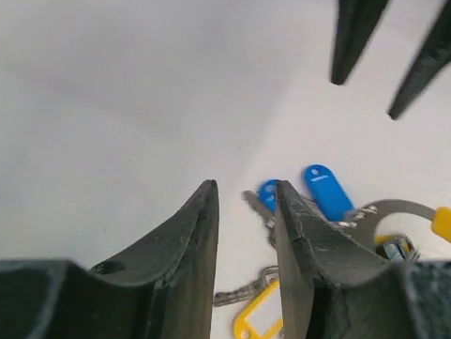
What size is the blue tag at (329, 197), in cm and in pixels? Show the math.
Real size: about 4.6 cm
Edges: (309, 165), (344, 219)
Size in pixels = sqrt((344 - 309)^2 + (219 - 165)^2) = 64 px
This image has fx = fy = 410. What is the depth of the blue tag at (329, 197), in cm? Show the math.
Distance = focal length * real size / size in pixels = 410 * 4.6 / 64 = 29.5 cm
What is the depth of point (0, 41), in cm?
33.8
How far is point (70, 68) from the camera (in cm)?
32.9
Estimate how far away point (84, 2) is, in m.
0.367
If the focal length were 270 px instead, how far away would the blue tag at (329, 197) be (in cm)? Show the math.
Distance = focal length * real size / size in pixels = 270 * 4.6 / 64 = 19.4 cm
